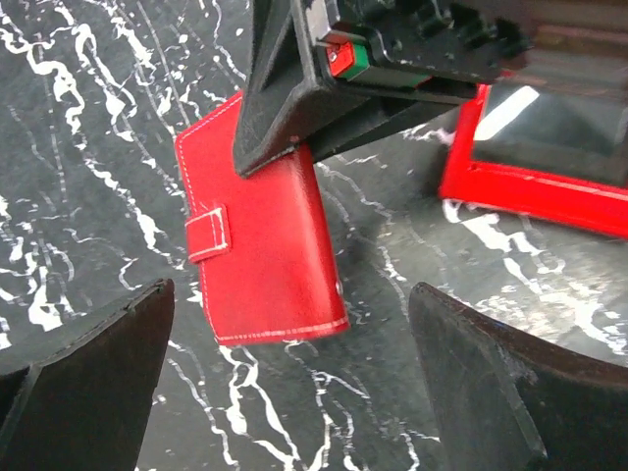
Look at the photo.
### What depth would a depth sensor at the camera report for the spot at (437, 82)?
The spot at (437, 82) sits about 12.4 cm away.

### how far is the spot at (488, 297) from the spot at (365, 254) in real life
Around 8.2 cm, point to point.

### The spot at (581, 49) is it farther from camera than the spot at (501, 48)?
Yes

